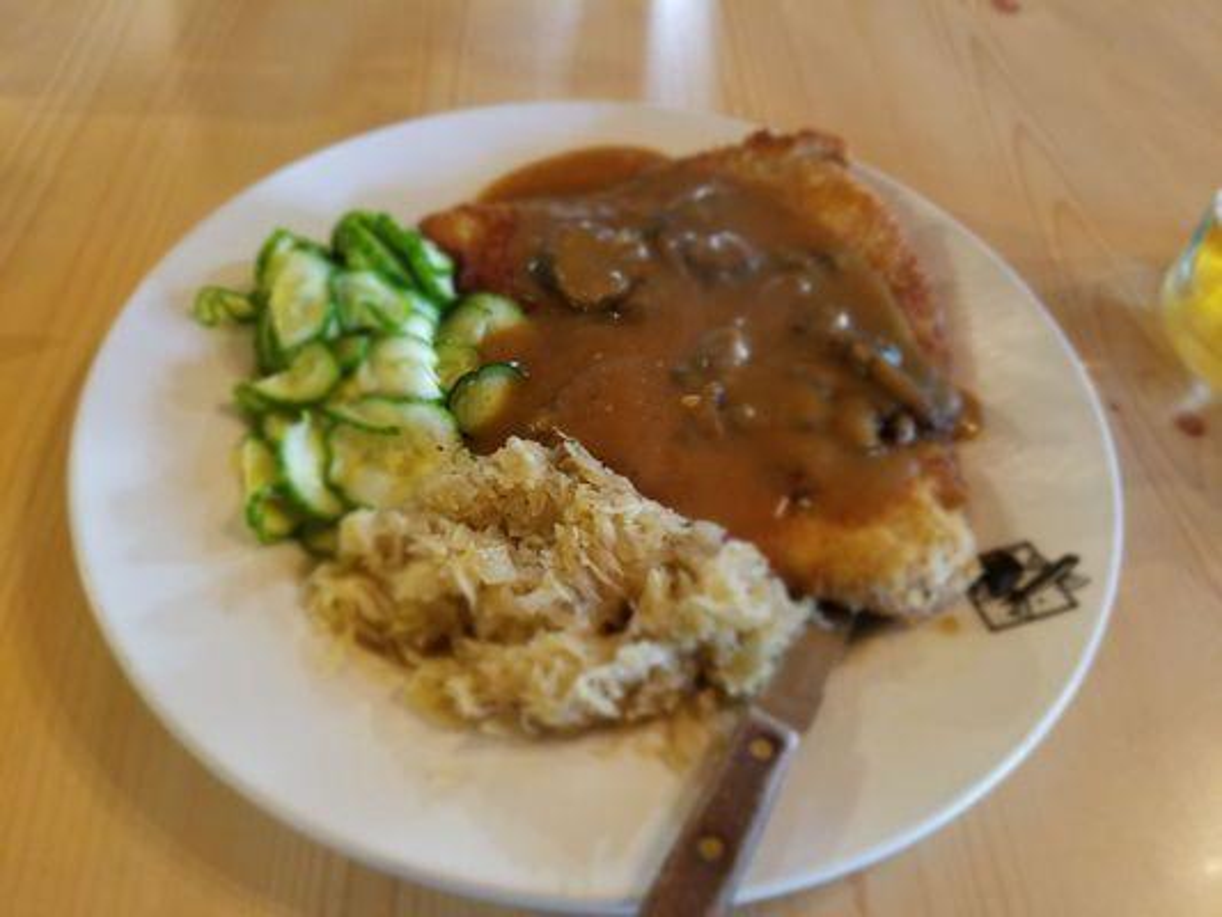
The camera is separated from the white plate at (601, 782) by 0.478m.
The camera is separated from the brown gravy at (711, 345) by 0.386m.
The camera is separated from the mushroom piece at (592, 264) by 0.410m.
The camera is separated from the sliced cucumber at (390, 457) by 0.386m.
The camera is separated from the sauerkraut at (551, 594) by 0.388m.
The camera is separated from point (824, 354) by 0.412m.
